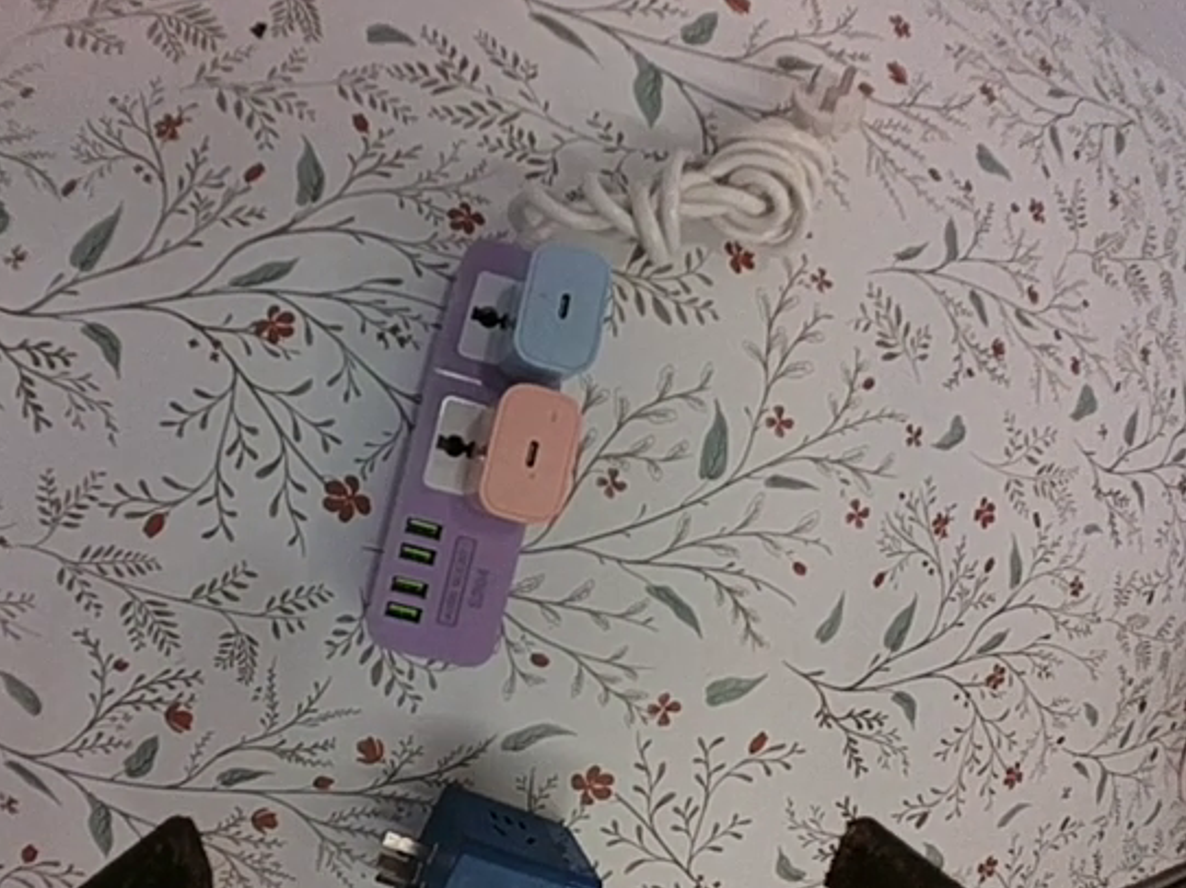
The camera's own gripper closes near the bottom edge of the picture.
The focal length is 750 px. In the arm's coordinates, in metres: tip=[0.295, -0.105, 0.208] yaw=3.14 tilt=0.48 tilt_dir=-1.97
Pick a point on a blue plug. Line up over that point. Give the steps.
Blue plug: pixel (497, 884)
Where the gripper would land: (424, 636)
Offset right in the image ≈ 0.022 m
Offset up in the image ≈ -0.088 m
Image right, in the arm's axes = (cos(yaw), sin(yaw)) = (cos(3.14), sin(3.14)) = (-1.000, 0.002)
Image up, in the arm's axes = (-sin(yaw), cos(yaw)) = (-0.002, -1.000)
Move = offset right × image right + offset up × image up = 0.022 × (-1.000, 0.002) + (-0.088) × (-0.002, -1.000) = (-0.022, 0.088) m
Goal = tip + move = (0.295, -0.105) + (-0.022, 0.088) = (0.273, -0.017) m
Length of the move = √((-0.022)² + 0.088²) = 0.091 m
Lined up before moving (within 0.02 m)? 0.091 ≥ 0.02, so no
